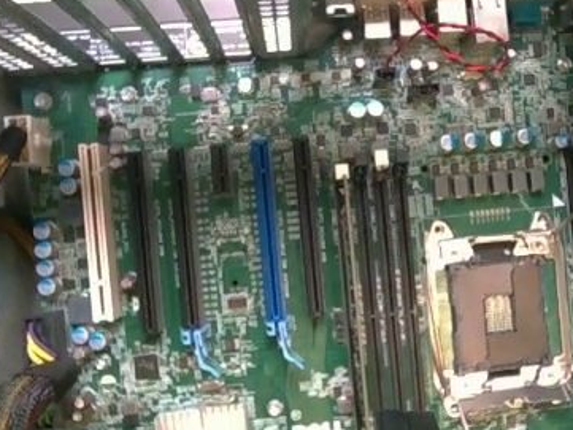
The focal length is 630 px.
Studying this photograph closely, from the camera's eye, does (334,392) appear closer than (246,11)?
No

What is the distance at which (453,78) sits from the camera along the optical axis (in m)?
0.32

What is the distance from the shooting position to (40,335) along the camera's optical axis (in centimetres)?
29.6

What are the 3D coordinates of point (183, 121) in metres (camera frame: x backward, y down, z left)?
(-0.326, -0.048, 0.052)

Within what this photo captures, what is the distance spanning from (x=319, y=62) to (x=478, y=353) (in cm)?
17.3

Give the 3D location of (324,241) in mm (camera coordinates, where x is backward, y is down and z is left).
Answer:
(-324, 14, -20)

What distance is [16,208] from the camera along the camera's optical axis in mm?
318

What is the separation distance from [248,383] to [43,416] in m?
0.09

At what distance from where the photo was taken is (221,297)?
0.33 m

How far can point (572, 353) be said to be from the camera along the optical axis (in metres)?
0.32

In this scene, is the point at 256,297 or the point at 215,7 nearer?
the point at 215,7

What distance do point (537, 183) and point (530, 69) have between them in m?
0.06

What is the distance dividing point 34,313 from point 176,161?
10.2cm

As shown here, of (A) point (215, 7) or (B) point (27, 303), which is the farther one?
(B) point (27, 303)

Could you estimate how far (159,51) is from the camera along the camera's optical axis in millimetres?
305

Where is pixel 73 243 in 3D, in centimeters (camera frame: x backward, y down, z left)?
(-32.6, 1.4, 10.5)

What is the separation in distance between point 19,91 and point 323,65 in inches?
5.99

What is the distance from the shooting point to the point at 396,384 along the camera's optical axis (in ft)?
1.05

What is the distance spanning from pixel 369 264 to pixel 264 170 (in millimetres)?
72

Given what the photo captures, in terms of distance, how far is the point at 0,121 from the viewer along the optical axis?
1.041ft

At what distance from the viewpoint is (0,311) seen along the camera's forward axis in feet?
0.99
